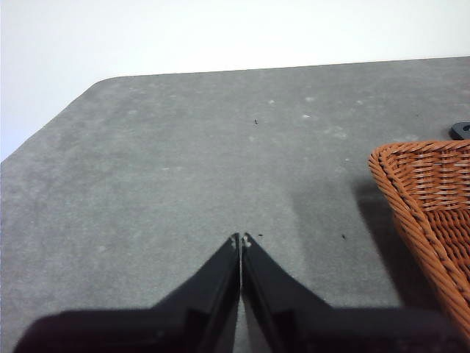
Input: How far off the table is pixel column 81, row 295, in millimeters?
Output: around 0mm
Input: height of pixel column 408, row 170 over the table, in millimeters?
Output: around 46mm
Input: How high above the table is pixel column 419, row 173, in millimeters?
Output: around 41mm
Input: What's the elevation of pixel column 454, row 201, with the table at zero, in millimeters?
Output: around 17mm
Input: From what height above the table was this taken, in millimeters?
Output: around 211mm
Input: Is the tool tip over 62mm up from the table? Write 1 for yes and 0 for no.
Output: 1
